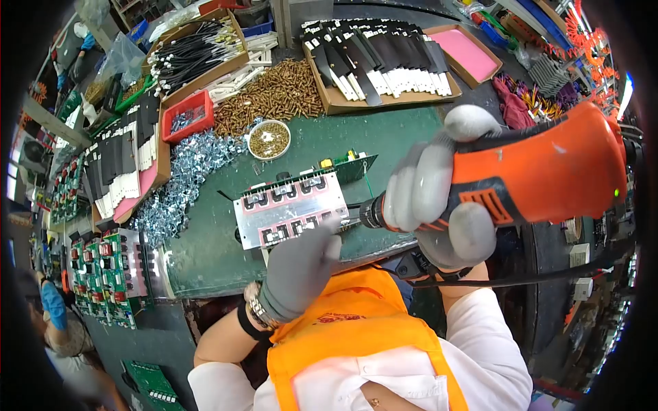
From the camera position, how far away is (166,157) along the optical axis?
38.9cm

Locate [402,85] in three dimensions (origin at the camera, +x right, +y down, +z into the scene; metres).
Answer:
(0.202, -0.312, 0.497)

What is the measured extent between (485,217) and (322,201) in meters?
0.255

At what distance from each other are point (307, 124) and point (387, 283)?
1.400ft

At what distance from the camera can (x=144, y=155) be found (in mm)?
398

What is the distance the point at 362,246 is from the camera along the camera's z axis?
425 millimetres

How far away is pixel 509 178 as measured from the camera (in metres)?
0.068

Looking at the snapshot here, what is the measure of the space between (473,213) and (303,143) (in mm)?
426

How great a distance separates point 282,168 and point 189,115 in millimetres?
309

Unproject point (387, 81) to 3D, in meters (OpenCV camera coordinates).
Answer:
(0.157, -0.315, 0.490)

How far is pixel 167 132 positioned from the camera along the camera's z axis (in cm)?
39.7

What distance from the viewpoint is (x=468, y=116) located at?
0.250 ft

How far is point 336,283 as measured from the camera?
0.463 meters

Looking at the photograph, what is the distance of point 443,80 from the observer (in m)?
0.506

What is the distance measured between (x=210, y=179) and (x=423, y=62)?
0.662 meters

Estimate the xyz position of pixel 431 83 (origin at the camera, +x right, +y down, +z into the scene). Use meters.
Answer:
(0.306, -0.342, 0.506)

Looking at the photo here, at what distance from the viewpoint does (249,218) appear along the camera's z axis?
12.08 inches
